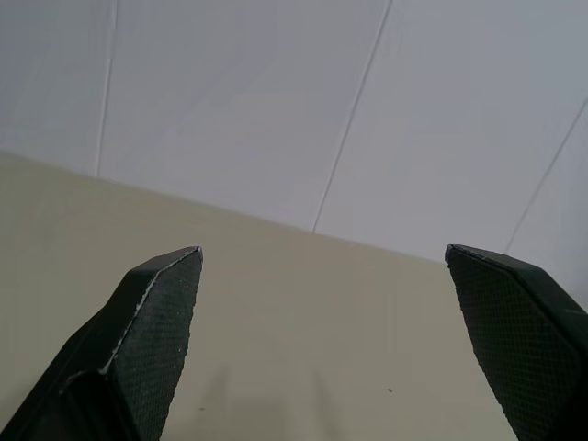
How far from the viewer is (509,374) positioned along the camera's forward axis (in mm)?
74

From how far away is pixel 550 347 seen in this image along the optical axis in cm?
6.3

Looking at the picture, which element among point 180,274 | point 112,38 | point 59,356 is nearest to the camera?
point 59,356

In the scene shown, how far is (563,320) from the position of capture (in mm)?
61

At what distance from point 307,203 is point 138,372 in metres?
0.63

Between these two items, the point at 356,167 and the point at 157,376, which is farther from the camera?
the point at 356,167

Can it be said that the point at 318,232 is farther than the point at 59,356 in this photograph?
Yes

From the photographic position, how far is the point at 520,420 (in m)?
0.07

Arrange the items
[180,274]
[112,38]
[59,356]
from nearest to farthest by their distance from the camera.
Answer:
[59,356] → [180,274] → [112,38]

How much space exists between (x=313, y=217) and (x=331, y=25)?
13.01 inches

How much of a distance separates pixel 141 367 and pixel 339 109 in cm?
60.4

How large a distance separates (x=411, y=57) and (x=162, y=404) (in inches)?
25.09

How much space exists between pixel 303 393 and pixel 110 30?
0.60 metres

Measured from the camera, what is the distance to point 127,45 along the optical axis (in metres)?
0.57

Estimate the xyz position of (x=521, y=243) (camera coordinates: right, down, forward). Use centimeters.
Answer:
(47.6, 4.3, 74.9)

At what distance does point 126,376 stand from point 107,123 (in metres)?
0.66

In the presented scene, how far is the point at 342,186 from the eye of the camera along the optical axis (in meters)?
0.67

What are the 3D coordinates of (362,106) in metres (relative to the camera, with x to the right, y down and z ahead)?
(0.116, -0.199, 0.615)

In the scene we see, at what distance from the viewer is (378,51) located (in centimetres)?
58.1

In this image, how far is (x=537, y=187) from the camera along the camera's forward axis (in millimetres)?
701

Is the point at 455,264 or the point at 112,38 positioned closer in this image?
the point at 455,264

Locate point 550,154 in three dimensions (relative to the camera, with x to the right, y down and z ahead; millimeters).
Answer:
(486, -129, 674)

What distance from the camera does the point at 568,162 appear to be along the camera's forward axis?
2.236 ft
